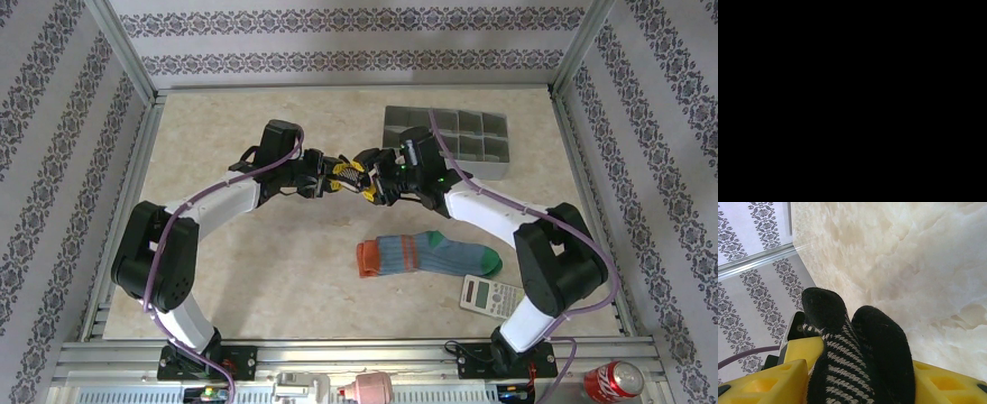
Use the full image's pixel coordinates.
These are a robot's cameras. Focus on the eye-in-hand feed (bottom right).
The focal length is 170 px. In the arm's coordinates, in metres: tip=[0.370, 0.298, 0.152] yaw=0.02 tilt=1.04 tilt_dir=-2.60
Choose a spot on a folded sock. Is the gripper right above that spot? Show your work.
Folded sock: pixel (873, 341)
Spot straight below the gripper: (986, 275)
Offset right in the picture ≈ -0.003 m
Offset up in the picture ≈ 0.012 m, after correcting for the viewing angle (in raw pixels, the point is below the landing spot)
Picture right, in the arm's axes = (cos(yaw), sin(yaw)) = (cos(0.02), sin(0.02)) = (1.000, 0.020)
Picture up, in the arm's axes = (-sin(yaw), cos(yaw)) = (-0.020, 1.000)
Move = offset right × picture right + offset up × picture up = -0.003 × (1.000, 0.020) + 0.012 × (-0.020, 1.000) = (-0.003, 0.012) m
New position = tip + move = (0.370, 0.298) + (-0.003, 0.012) = (0.367, 0.310) m
Length of the move = √((-0.003)² + 0.012²) = 0.012 m
Lined up (within 0.02 m)? 0.012 < 0.02, so yes
